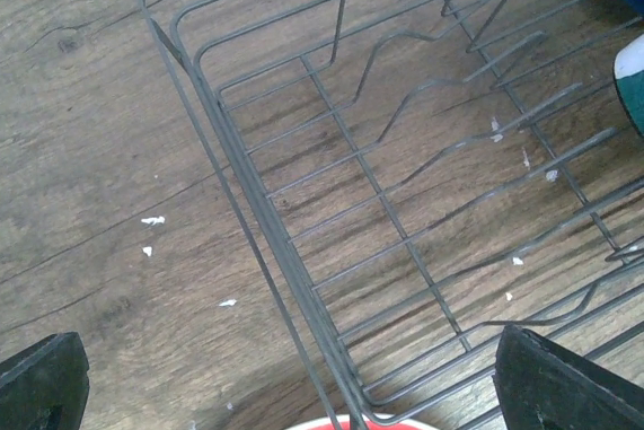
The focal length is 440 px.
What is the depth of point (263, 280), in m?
0.28
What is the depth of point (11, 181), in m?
0.29
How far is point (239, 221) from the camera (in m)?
0.28
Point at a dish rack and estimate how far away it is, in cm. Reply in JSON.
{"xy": [404, 88], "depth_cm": 30.4}
